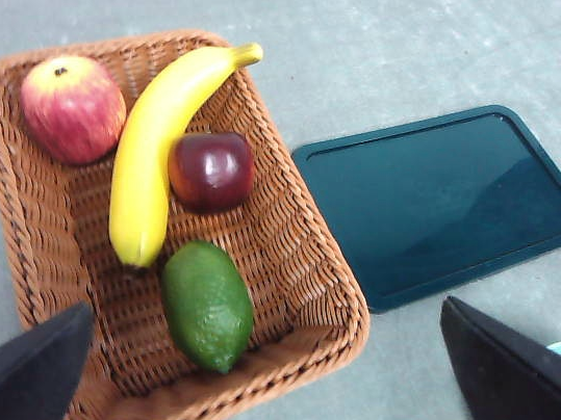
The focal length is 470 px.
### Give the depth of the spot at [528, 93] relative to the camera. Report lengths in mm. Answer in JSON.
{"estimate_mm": 545}

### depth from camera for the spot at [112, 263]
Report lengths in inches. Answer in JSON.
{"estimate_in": 13.3}

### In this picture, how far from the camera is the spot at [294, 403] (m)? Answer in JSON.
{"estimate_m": 0.327}

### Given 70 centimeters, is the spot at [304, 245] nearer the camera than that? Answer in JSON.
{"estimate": true}

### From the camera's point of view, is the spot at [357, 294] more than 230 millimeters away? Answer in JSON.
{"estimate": true}

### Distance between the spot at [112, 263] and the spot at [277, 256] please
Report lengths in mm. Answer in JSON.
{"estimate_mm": 119}

